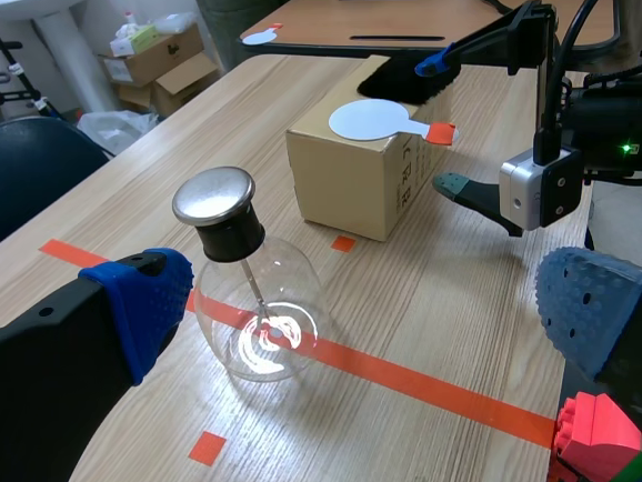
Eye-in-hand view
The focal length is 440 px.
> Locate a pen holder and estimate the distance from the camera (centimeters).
not in this picture
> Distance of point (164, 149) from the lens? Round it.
61 centimeters
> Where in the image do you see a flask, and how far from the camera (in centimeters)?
(262, 320), 29 centimeters
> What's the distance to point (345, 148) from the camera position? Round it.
37 centimeters
